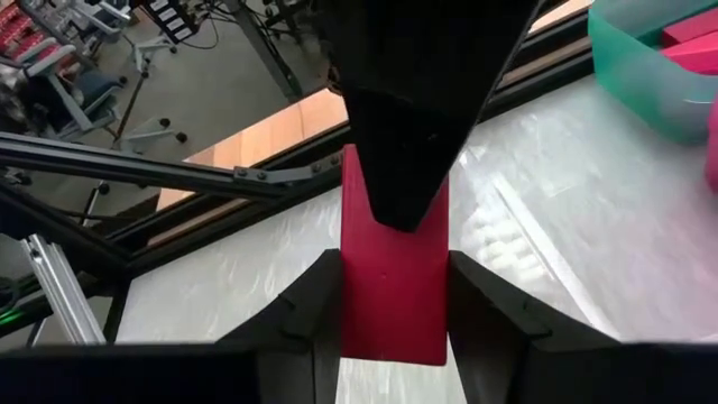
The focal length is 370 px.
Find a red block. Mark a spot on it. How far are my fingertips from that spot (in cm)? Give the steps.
Where the fingertips would meet: at (393, 264), depth: about 10.9 cm
Red block: at (392, 279), depth: about 9.8 cm
Forward = object depth - fingertip depth = 9.8 - 10.9 = -1.1 cm
Right of the fingertips: about -0.1 cm
Down from the fingertips: about 0.2 cm
Straight-line distance = sqrt(forward^2 + right^2 + down^2) = sqrt((-1.1)^2 + (-0.1)^2 + 0.2^2) = 1.1 cm
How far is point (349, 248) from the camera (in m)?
0.101
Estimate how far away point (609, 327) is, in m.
0.217
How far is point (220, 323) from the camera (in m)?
0.338
